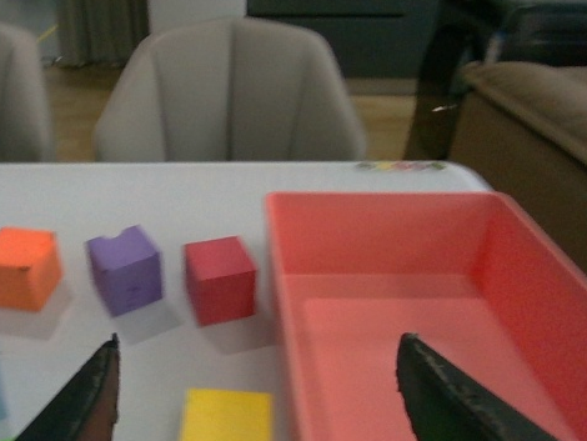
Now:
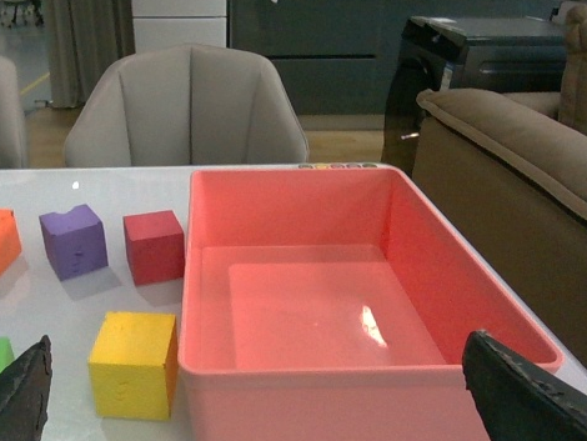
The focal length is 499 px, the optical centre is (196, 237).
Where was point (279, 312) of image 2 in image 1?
[369, 367]
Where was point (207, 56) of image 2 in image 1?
[250, 33]
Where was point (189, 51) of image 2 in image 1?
[229, 27]
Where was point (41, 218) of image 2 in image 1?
[88, 243]
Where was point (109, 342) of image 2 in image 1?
[197, 437]
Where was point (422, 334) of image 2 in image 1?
[540, 400]
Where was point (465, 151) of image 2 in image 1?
[514, 133]
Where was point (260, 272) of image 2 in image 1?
[339, 310]
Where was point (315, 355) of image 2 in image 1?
hidden
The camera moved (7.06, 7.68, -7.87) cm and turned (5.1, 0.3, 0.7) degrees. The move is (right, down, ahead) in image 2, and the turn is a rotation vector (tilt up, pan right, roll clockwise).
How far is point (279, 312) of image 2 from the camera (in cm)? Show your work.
In image 1: (369, 367)
Lens distortion: small
Without the rotation = (369, 367) rotated by (-5.1, -0.3, -0.7) degrees = (373, 413)
Parallax in y = 413 − 312 = 101 px
Pixels from centre = 413 − 237 = 176 px
Depth = (focal length × move down − pixels from centre × move ahead) ÷ parallax = (499 × 7.68 − 176 × (-7.87)) ÷ 101 = (3832.32 − (-1385.12)) ÷ 101 = 5217.44 ÷ 101 = 51.7 cm
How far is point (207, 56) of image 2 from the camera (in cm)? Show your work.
In image 1: (250, 33)
Lens distortion: small
Without the rotation = (250, 33) rotated by (-5.1, -0.3, -0.7) degrees = (244, 83)
Parallax in x = 244 − 207 = 37 px
Pixels from centre = 244 − 196 = 48 px
Depth = (focal length × move right − pixels from centre × move ahead) ÷ parallax = (499 × 7.06 − 48 × (-7.87)) ÷ 37 = (3522.94 − (-377.76)) ÷ 37 = 3900.7 ÷ 37 = 105.4 cm
